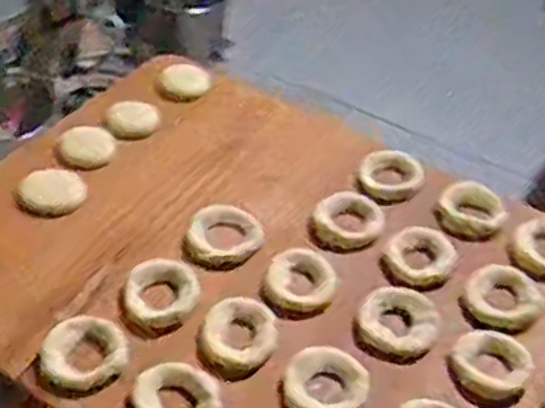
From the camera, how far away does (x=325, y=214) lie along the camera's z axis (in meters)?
0.779

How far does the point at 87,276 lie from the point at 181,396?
0.190 meters

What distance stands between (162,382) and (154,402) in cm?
1.7

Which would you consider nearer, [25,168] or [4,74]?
[25,168]

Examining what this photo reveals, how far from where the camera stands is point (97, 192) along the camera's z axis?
2.618ft

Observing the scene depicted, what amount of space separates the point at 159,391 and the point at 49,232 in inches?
8.75

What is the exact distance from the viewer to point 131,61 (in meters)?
2.108

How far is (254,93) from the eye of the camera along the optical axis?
0.929 metres

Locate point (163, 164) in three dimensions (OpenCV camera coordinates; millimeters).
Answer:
(-107, -39, 828)

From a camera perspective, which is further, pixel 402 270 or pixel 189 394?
pixel 402 270

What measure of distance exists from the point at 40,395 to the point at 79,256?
0.560 ft

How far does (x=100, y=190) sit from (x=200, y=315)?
0.186 metres

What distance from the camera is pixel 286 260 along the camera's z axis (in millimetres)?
738

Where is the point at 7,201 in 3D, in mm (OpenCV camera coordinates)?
(-243, -3, 762)

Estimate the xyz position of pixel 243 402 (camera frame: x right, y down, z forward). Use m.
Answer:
(-0.022, 0.150, 0.636)

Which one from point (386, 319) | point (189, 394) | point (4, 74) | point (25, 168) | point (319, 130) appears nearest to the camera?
point (189, 394)

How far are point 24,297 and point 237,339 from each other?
0.208 m

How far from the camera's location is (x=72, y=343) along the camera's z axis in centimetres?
66.0

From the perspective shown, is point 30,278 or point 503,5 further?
point 503,5

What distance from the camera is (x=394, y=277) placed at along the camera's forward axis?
74.5 centimetres

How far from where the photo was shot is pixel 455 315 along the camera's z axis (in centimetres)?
72.6

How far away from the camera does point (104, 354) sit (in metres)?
0.652

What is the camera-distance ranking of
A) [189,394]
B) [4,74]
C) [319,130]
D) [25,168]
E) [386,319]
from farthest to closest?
[4,74]
[319,130]
[25,168]
[386,319]
[189,394]
